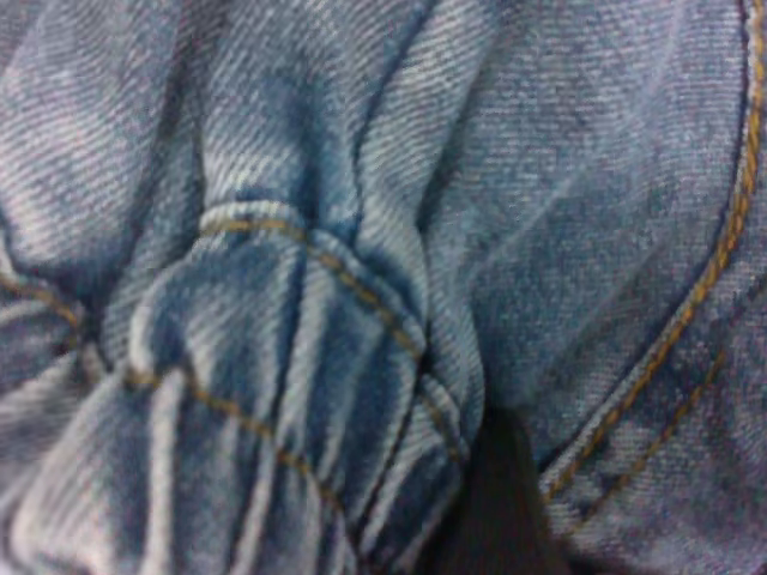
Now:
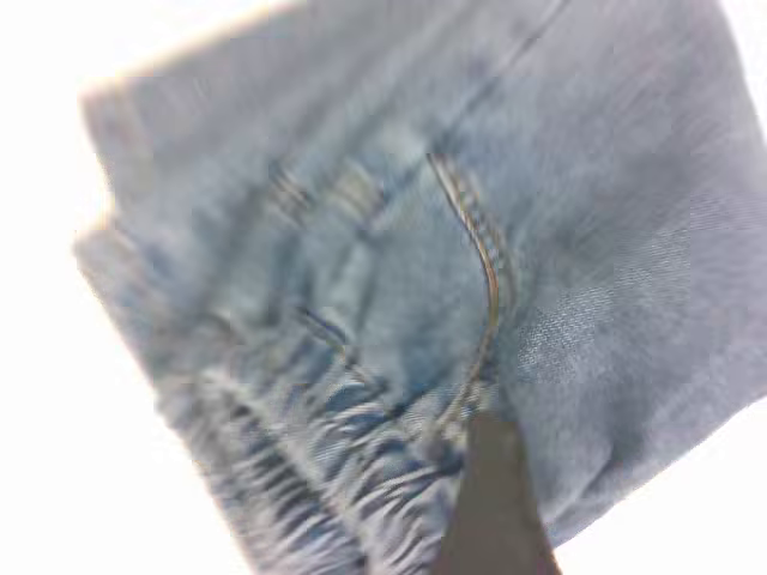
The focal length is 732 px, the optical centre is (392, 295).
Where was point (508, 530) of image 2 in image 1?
on the gripper
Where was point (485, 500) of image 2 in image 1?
on the gripper
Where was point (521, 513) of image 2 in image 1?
on the gripper
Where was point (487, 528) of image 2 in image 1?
on the gripper
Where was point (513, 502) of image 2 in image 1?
on the gripper
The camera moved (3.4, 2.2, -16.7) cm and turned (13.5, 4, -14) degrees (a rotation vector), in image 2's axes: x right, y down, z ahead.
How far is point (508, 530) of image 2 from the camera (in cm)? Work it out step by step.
In image 1: it moves with the camera, so can't triangulate
Depth ≈ 9.0 cm
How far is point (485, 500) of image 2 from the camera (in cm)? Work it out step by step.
In image 1: it moves with the camera, so can't triangulate
Depth ≈ 9.7 cm
